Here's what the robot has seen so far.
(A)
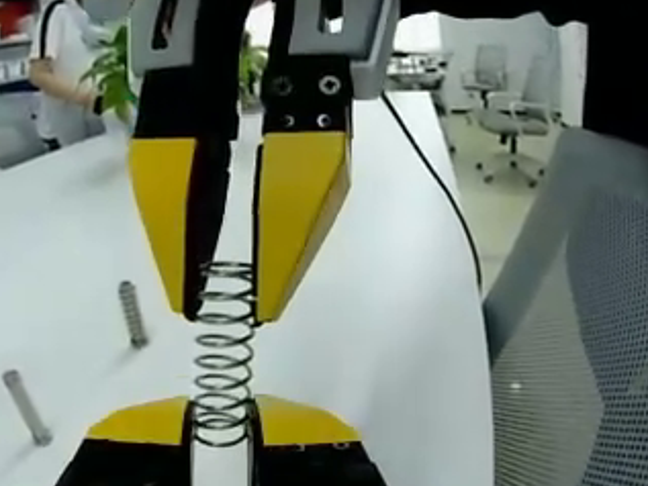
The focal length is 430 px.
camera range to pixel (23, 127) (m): 2.106
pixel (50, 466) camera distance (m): 0.204
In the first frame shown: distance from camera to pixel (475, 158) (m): 3.685
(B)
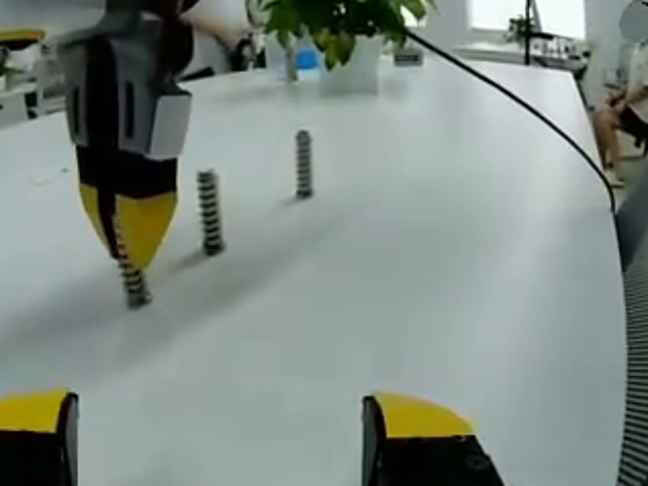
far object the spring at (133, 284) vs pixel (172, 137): spring at (133, 284)
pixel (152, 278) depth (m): 0.262
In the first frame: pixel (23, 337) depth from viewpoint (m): 0.322
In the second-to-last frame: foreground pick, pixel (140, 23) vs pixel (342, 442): pixel (342, 442)
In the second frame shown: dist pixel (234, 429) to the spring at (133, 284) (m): 0.111
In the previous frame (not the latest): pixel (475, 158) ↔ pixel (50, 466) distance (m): 3.905
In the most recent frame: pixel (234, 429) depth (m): 0.162
